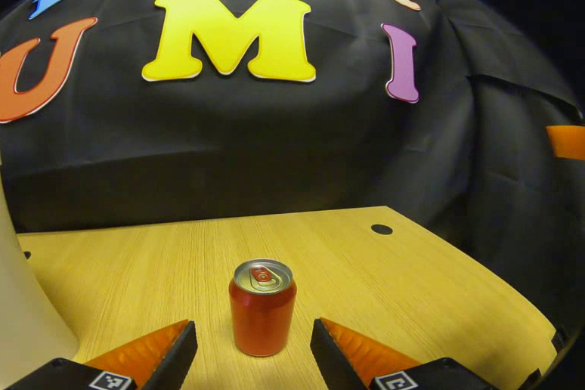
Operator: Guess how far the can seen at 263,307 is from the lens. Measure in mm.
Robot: 188 millimetres
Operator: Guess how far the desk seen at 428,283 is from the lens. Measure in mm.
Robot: 339 millimetres
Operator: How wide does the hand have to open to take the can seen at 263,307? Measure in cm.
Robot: 5.5 centimetres
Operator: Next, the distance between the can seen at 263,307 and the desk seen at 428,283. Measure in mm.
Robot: 330 millimetres
